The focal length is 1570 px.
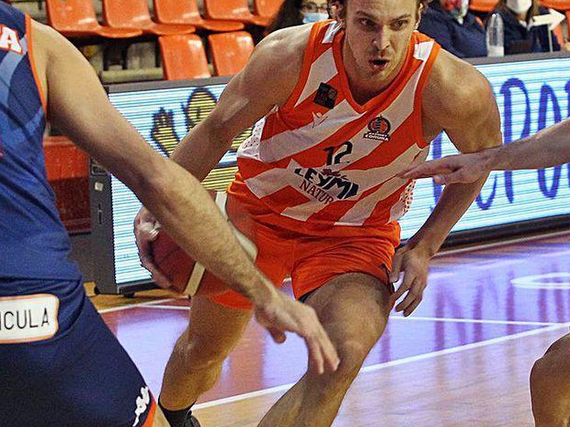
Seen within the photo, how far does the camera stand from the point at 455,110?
4555mm

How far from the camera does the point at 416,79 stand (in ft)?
15.0

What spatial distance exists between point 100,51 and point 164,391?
7732mm

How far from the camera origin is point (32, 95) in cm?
312

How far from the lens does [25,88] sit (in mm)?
3110

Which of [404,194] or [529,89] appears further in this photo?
[529,89]

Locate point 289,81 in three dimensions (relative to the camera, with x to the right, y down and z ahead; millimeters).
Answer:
(12, -386, 4600)

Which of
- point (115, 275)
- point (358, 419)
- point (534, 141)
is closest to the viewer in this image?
point (534, 141)

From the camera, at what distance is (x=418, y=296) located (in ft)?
14.9

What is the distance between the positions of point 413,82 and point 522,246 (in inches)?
268

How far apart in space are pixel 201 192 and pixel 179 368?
190 centimetres

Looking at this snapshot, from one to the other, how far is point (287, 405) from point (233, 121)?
875mm

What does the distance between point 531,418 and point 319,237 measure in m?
1.75

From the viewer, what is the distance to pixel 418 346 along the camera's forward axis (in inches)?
307

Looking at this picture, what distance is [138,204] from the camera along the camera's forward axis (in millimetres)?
9349

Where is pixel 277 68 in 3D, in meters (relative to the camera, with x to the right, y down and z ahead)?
(-0.02, -0.42, 4.59)

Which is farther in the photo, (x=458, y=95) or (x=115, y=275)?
(x=115, y=275)

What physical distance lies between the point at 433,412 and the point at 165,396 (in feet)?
4.85

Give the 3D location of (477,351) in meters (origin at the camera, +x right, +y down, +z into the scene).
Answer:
(0.93, 0.67, 7.58)

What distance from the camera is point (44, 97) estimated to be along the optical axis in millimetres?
3153

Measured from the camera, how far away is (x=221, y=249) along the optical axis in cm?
330

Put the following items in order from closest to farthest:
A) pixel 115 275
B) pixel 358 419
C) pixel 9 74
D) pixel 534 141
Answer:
pixel 9 74 → pixel 534 141 → pixel 358 419 → pixel 115 275

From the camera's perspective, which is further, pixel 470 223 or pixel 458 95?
pixel 470 223
